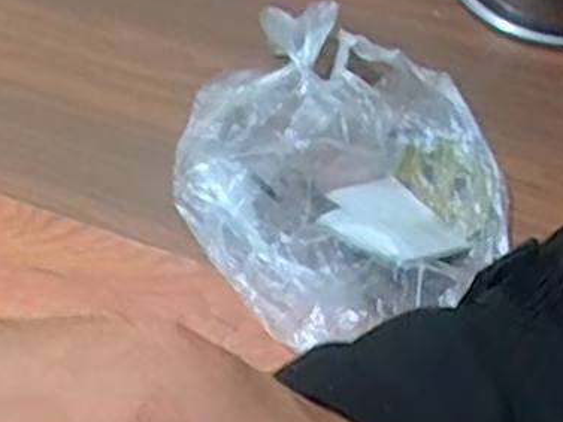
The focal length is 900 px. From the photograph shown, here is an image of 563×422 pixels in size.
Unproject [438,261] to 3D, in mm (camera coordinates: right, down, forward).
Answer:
(108, 35, 620)

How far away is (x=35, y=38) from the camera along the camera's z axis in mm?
842

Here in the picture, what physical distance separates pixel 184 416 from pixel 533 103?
651 millimetres

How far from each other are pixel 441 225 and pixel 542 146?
0.104m

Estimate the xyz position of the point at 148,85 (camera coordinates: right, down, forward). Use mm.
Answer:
(-115, -108, 793)

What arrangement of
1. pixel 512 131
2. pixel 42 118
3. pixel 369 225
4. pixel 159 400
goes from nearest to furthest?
pixel 159 400, pixel 369 225, pixel 512 131, pixel 42 118

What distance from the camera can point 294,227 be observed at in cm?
65.7

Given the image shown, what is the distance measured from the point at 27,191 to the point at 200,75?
0.175m

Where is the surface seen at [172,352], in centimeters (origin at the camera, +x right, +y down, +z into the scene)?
(-1.6, 2.1, 13.0)

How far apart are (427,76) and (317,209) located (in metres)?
0.132

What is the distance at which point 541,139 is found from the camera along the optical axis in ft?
2.294

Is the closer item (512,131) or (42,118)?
(512,131)

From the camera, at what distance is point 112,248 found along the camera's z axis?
0.706 meters

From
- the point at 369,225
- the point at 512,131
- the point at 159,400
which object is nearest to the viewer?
the point at 159,400

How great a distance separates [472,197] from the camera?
2.215 feet

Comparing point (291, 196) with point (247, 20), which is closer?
point (291, 196)

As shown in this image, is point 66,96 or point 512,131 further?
point 66,96

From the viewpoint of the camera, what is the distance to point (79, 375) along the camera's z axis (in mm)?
126

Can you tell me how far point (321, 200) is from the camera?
0.680 meters

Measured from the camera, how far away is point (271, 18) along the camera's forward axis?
29.53 inches

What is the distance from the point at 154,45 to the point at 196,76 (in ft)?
0.205

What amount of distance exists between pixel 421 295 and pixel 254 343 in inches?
5.26

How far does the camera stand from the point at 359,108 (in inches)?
26.43
